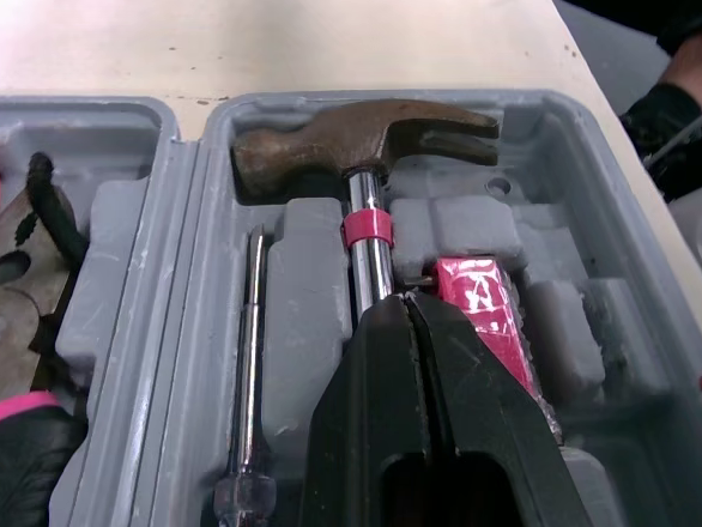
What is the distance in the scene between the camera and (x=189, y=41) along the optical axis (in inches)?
7.28

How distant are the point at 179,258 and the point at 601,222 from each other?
0.351 feet

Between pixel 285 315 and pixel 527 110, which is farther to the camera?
pixel 527 110

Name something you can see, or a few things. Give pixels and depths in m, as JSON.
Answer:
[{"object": "hammer", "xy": [362, 140], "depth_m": 0.131}, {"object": "thin screwdriver", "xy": [252, 332], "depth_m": 0.103}]

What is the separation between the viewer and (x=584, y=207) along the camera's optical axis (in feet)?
0.415

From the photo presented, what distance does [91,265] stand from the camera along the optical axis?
108 millimetres

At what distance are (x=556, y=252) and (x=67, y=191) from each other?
0.442 ft

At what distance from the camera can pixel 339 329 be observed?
103 millimetres

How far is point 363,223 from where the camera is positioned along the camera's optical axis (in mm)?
116

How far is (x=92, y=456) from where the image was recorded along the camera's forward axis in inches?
3.32

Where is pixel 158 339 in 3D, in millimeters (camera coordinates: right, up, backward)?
(-40, -16, -99)

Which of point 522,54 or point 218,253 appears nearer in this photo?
point 218,253

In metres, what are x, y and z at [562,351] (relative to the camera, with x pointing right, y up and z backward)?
(0.046, -0.019, -0.101)

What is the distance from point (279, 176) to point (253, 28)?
0.094m

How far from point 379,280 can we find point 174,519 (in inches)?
2.42

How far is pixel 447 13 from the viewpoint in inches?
7.90

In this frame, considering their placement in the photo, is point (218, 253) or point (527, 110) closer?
point (218, 253)

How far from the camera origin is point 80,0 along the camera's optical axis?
0.656 ft
